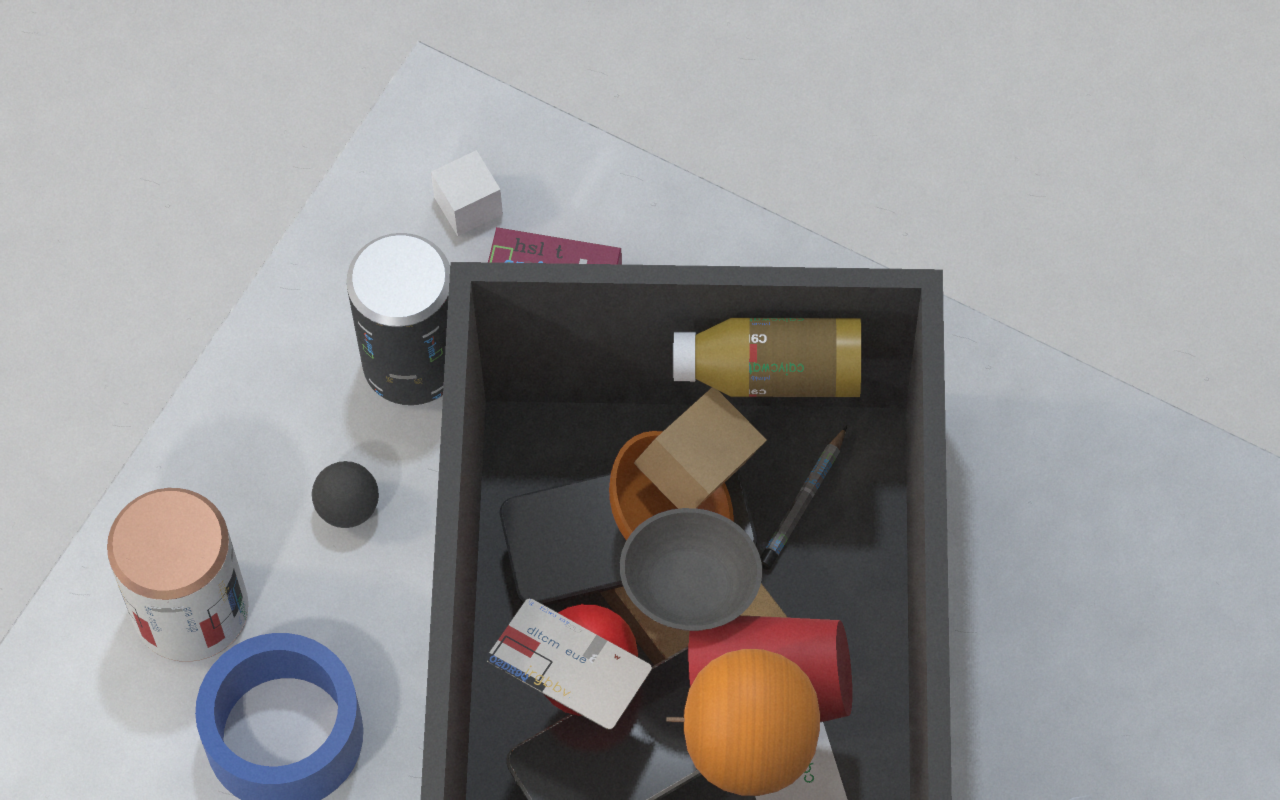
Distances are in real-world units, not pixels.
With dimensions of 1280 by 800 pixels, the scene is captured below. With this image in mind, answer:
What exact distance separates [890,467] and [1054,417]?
0.374 ft

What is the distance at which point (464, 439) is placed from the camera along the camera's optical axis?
6.636 ft

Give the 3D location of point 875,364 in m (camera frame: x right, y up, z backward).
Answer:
(0.149, 0.023, -2.142)

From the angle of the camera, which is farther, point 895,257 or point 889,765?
point 895,257

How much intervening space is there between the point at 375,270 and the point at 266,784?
0.327 meters

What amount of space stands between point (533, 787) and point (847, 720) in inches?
8.15

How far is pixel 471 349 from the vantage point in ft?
6.786

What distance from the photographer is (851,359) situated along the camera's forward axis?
6.723 feet

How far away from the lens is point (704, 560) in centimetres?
202.9

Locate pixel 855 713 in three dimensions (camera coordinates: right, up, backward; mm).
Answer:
(134, -196, -2105)

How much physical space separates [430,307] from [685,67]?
120.1 centimetres

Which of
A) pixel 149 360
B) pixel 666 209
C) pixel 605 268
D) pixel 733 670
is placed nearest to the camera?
pixel 733 670

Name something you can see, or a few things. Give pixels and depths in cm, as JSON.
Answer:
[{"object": "card", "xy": [569, 663], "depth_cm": 199.7}, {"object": "cube", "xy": [467, 193], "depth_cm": 223.6}]

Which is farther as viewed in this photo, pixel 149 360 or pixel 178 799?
pixel 149 360

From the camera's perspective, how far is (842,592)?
214.1 cm

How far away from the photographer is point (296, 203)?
3.199m

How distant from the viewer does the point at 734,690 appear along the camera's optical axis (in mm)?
1907

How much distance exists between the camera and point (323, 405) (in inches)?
86.90
